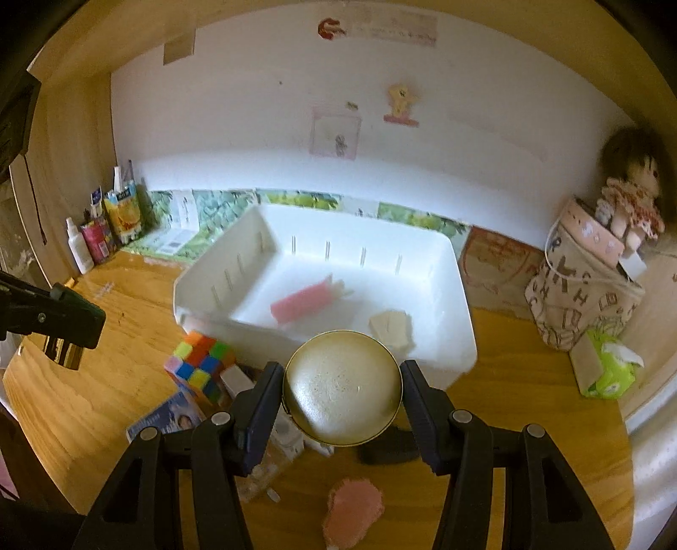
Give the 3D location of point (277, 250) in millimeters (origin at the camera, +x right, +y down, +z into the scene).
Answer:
(-113, -84, 439)

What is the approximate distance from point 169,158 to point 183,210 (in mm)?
123

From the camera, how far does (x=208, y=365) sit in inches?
8.41

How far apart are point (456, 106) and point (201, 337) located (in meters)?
0.433

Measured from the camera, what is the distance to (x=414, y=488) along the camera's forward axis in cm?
19.1

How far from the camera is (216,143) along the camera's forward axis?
0.360 m

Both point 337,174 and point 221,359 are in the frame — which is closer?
point 221,359

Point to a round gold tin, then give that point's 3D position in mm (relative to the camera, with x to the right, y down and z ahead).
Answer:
(342,387), at (0, 37, 104)

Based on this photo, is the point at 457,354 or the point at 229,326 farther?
the point at 457,354

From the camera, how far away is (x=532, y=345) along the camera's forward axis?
0.332 meters

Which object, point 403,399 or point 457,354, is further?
point 457,354

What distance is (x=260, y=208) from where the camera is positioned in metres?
0.391

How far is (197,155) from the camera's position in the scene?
378 millimetres

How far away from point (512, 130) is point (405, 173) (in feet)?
0.619

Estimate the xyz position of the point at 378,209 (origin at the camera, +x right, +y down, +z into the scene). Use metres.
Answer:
(0.058, -0.144, 0.399)

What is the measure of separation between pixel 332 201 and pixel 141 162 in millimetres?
454

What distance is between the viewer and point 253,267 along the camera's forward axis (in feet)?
1.322

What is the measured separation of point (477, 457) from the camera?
5.5cm

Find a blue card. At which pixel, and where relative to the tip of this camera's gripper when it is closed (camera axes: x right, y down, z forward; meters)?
(169, 417), offset (-0.163, 0.074, 0.057)
